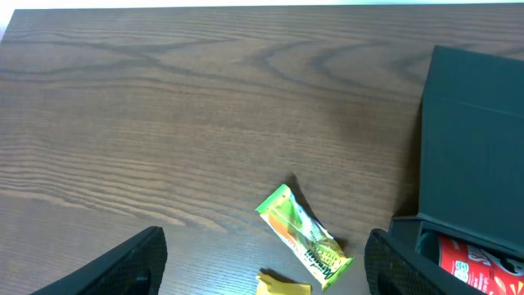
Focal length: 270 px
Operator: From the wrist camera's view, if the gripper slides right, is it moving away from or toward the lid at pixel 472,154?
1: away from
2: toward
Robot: 2
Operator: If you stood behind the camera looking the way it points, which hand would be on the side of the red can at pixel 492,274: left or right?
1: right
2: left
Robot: 1
